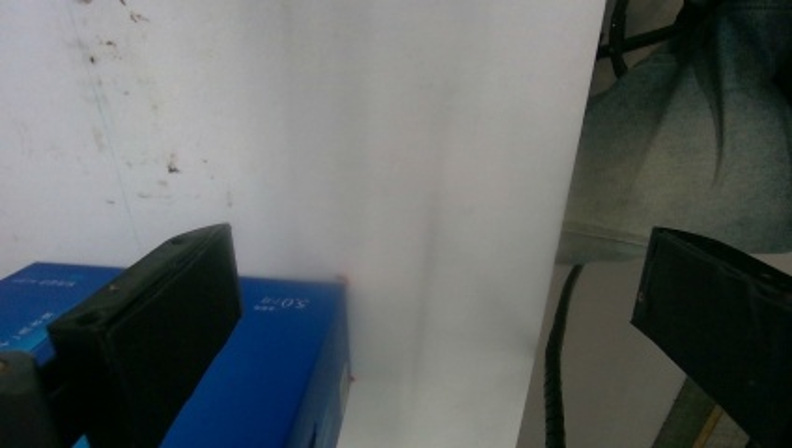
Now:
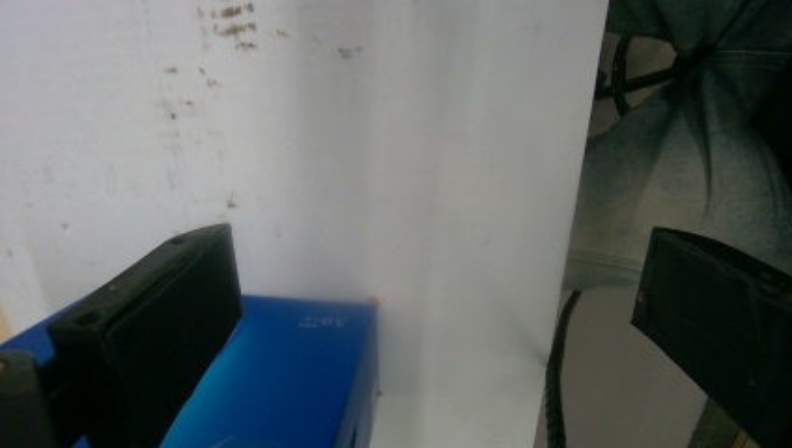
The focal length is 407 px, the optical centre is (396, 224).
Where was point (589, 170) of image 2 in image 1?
[587, 134]
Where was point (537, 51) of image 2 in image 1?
out of view
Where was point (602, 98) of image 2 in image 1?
[600, 57]
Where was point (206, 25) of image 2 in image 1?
out of view
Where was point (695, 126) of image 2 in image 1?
[707, 83]
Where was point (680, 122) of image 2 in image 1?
[690, 79]
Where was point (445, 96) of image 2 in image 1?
[422, 35]
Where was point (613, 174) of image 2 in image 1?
[613, 138]
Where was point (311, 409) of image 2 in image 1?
[257, 413]
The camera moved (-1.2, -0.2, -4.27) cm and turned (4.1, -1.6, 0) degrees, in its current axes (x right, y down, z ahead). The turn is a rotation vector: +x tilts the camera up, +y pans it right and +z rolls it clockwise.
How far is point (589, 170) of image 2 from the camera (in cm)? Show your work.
In image 1: (587, 134)
Lens distortion: small
With the camera's turn undone = (587, 134) rotated by (-4.1, 1.6, 0) degrees = (598, 163)
Disparity in x = 598 - 589 = 9 px, too small to triangulate
Depth ≈ 41.5 cm
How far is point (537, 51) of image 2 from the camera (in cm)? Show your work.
In image 1: out of view, so can't triangulate
Depth ≈ 25.4 cm
